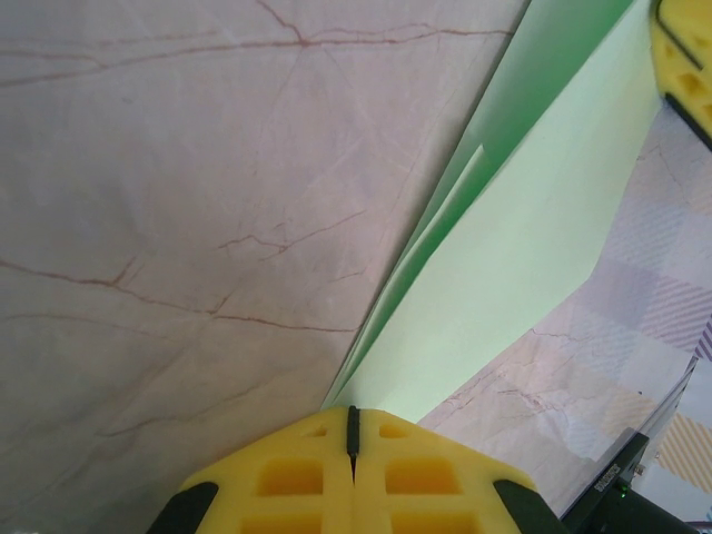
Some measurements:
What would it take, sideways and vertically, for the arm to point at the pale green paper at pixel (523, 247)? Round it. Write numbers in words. right: five centimetres, then up: two centimetres
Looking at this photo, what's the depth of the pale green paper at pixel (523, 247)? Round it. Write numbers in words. twelve centimetres
